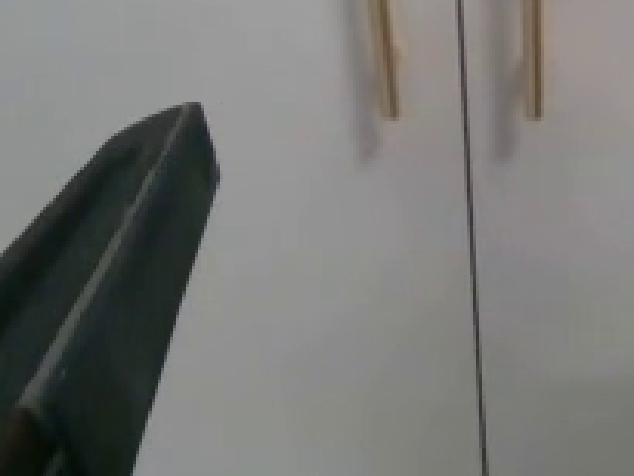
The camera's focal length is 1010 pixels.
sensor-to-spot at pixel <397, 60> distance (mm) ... 566
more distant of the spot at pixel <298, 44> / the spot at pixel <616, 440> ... spot at pixel <616, 440>
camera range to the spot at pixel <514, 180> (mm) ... 605
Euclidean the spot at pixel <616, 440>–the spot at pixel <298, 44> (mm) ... 384
